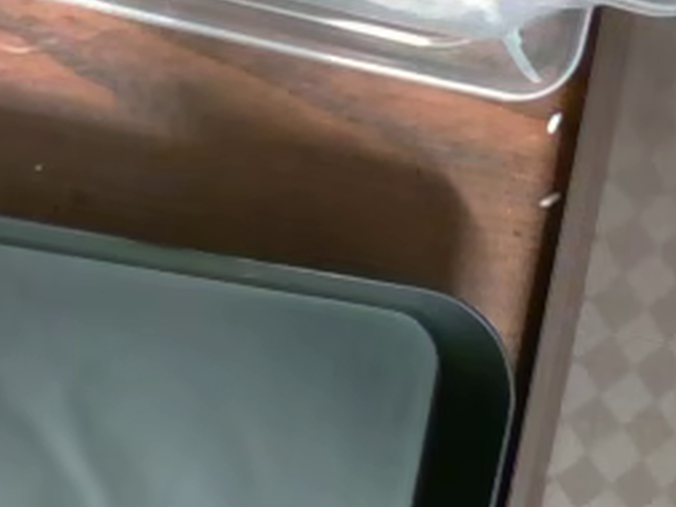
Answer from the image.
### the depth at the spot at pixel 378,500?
Roughly 9.3 in.

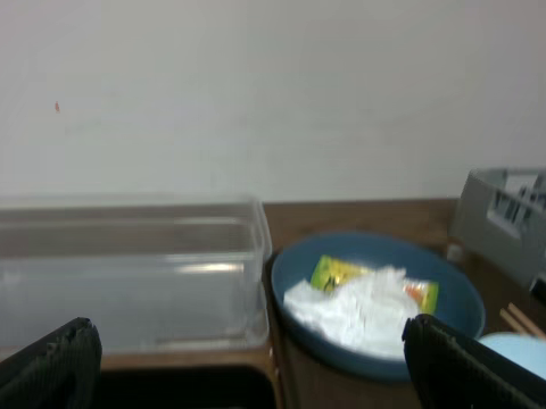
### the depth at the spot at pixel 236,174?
Roughly 24.7 in.

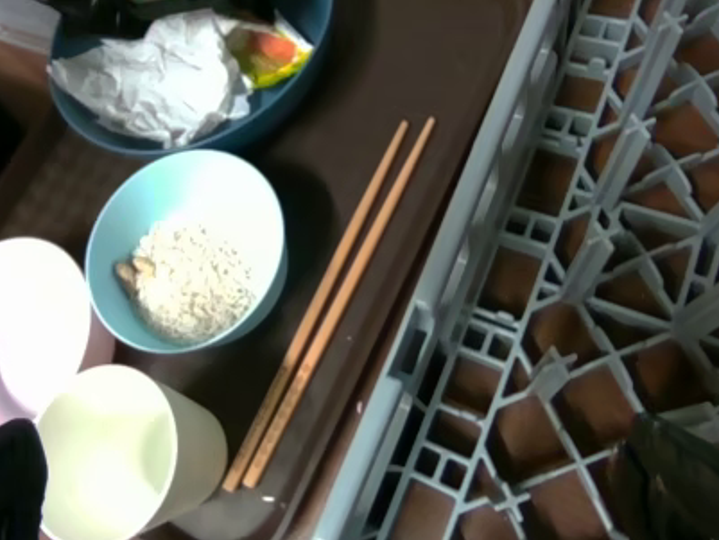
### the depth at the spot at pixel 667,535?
Roughly 3.4 in.

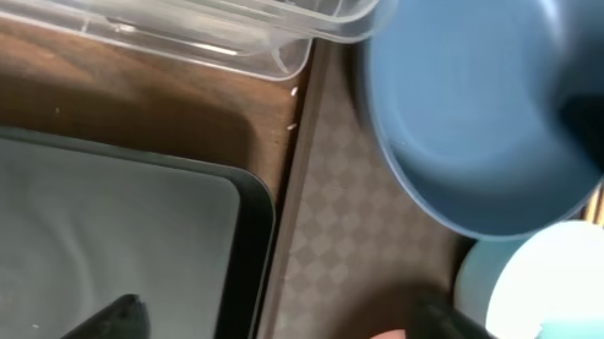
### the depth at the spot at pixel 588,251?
Roughly 11.5 in.

